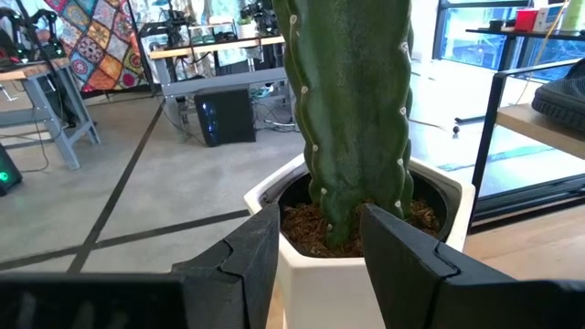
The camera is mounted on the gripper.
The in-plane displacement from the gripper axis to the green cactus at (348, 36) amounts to 1.4 centimetres right and 6.6 centimetres up.
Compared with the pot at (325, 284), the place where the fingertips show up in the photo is higher.
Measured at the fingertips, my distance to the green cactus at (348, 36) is 8.3 centimetres.
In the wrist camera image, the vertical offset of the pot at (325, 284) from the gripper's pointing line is 4.2 centimetres down.
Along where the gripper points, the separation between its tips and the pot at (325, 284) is 1.4 centimetres.
